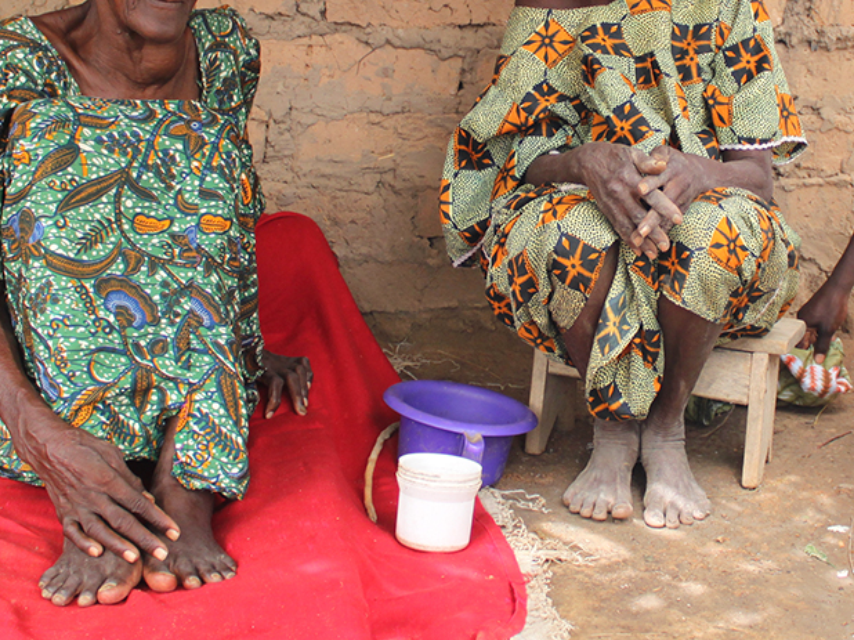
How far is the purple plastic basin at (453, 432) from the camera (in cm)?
272.1
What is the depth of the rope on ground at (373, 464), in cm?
251.4
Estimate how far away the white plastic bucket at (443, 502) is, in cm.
234.4
